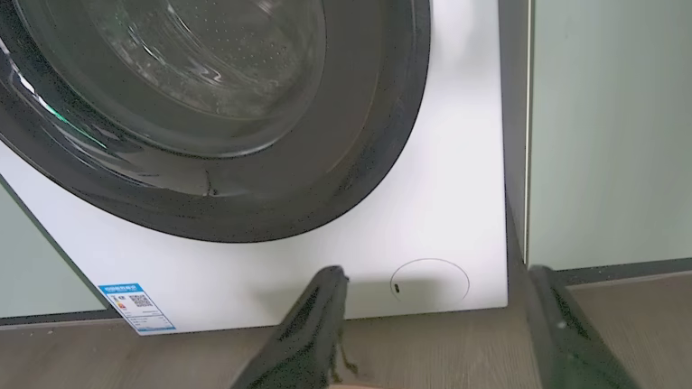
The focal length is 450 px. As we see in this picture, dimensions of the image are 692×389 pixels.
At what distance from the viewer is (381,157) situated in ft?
1.486

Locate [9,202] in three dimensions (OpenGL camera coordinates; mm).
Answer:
(-426, -11, -645)

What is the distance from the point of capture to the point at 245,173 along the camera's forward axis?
0.515 m

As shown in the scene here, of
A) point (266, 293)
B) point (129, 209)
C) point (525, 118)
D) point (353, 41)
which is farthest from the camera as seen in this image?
point (266, 293)

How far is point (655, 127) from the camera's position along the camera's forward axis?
0.450 meters

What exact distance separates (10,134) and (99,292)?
303 millimetres

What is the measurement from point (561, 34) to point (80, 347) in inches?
35.43

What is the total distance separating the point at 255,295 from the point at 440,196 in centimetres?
32.1

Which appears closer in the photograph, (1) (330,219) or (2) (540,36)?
(2) (540,36)

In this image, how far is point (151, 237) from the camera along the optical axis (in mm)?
633

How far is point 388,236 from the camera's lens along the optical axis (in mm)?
574

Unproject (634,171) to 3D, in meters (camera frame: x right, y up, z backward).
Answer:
(0.345, 0.029, -0.484)

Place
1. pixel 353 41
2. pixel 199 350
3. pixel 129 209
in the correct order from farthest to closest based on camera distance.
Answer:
pixel 199 350 > pixel 129 209 > pixel 353 41

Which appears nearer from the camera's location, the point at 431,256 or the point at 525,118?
the point at 525,118

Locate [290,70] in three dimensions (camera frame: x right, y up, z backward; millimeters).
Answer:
(-54, 125, -470)

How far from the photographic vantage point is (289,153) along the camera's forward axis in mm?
487

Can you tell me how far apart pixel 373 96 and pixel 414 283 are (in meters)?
0.303

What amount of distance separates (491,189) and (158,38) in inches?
15.29

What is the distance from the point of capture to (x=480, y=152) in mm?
483

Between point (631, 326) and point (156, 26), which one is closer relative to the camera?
point (156, 26)

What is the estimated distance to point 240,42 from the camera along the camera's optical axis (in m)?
0.475

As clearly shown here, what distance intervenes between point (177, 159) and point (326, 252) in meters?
0.208

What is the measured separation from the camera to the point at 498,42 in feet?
1.363
